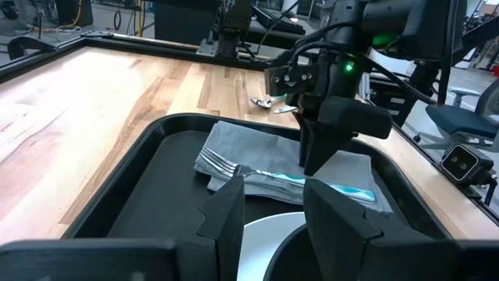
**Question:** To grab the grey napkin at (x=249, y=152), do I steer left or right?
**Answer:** left

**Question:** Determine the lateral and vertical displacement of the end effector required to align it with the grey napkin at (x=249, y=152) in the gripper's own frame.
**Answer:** left: 0.5 in and down: 3.1 in

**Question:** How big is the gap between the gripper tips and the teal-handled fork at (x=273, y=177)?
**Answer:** around 8.1 in

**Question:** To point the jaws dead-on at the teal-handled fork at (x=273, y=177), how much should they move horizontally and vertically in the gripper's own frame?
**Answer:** right: 0.6 in and down: 3.7 in

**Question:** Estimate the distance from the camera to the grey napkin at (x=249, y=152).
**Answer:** around 13.9 in

